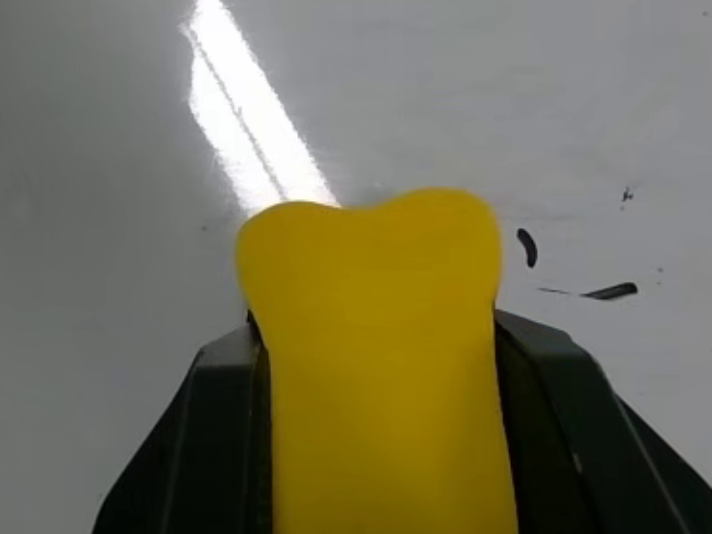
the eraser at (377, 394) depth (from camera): 8 cm.
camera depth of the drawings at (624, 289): 12 cm.
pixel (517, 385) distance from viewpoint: 9 cm.
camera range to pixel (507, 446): 8 cm.
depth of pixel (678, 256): 12 cm.
